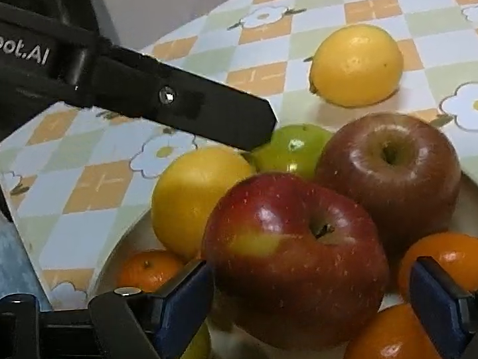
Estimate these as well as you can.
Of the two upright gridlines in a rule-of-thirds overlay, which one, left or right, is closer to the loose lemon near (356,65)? right
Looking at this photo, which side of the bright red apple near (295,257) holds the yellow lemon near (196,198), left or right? left
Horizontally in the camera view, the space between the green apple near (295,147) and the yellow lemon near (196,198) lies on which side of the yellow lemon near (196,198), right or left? right
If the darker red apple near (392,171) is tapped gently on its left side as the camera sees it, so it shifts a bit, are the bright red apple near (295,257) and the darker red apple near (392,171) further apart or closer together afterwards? further apart
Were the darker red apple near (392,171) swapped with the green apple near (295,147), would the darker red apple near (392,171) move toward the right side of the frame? no
